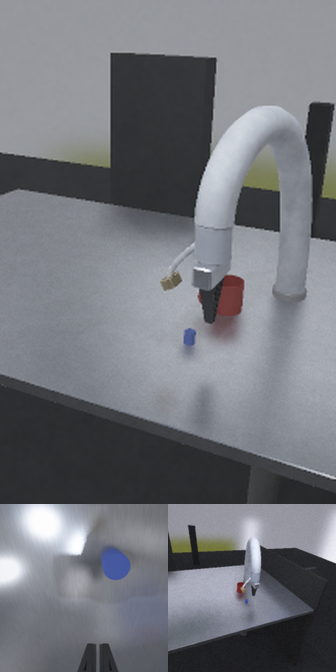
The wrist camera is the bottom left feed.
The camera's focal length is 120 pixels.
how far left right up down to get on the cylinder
1.6 cm right and 5.6 cm up to line up with the cylinder.
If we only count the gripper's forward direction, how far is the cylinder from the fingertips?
About 4.7 cm along the axis.
